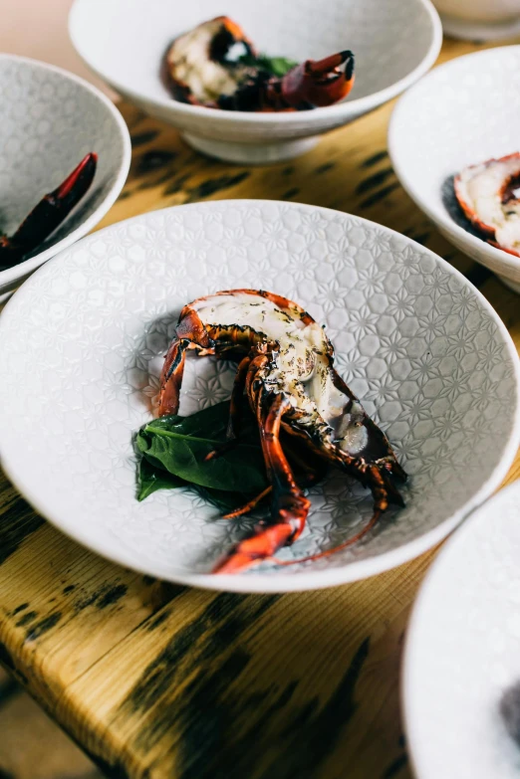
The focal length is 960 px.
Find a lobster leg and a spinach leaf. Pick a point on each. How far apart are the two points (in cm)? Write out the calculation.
Lobster leg: pixel (281, 504), depth ≈ 40.4 cm
Spinach leaf: pixel (198, 443), depth ≈ 45.2 cm
Offset across the image ≈ 4.4 cm
Depth offset = 45.2 - 40.4 = 4.8 cm
Straight-line distance = √(offset across the image² + depth offset²) = √(4.4² + 4.8²) = 6.5 cm
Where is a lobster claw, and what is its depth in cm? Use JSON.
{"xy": [256, 547], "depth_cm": 37.9}
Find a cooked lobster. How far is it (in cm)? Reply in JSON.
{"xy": [283, 401], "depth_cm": 43.9}
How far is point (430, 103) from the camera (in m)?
0.608
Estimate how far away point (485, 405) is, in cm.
43.2
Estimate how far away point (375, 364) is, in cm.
49.3
